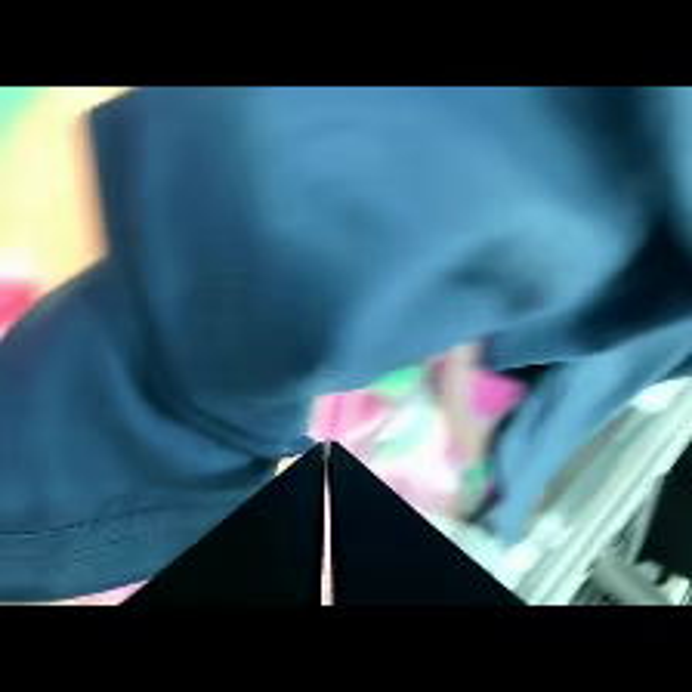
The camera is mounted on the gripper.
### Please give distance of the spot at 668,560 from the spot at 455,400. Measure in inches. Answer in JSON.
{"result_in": 19.0}

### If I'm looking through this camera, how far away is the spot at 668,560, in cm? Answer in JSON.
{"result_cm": 73.0}

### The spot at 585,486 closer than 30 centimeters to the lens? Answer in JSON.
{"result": false}

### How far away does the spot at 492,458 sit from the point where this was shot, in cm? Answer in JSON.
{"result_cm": 43.8}

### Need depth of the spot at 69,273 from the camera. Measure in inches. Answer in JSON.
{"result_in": 6.9}

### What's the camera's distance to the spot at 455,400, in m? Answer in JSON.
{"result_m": 0.374}

